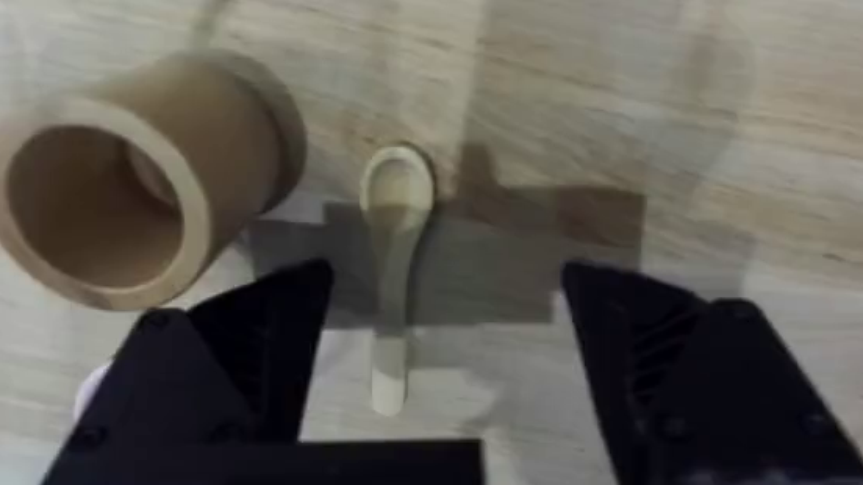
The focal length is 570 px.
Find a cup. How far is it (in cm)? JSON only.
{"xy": [121, 179], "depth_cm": 17.9}
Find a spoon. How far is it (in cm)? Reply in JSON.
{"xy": [393, 249], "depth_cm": 20.4}
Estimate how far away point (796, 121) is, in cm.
18.3
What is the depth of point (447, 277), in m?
0.210
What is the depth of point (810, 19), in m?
0.171
